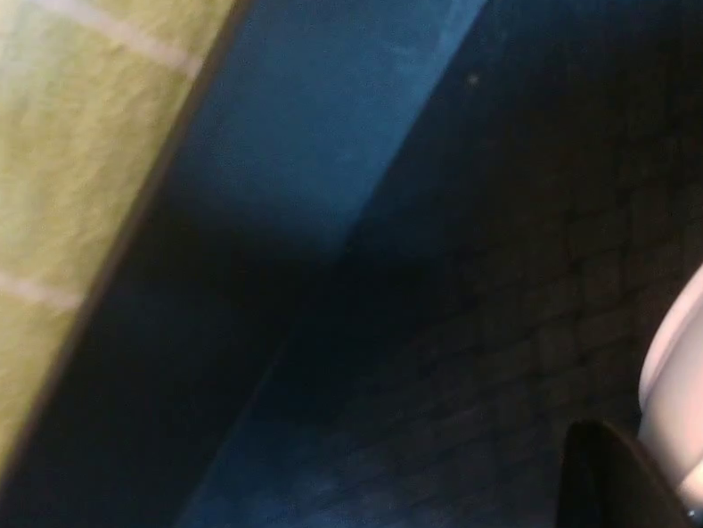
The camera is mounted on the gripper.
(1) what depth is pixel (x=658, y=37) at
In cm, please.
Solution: Roughly 11.4 centimeters from the viewpoint.
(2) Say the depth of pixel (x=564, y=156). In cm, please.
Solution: The depth is 11.9 centimeters.
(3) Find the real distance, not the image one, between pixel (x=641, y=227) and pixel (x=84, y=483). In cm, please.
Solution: Just about 9.1 centimeters.
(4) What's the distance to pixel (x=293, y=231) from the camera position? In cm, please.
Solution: 9.7 centimeters.
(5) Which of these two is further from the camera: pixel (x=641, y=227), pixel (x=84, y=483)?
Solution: Pixel (x=641, y=227) is the farther one.
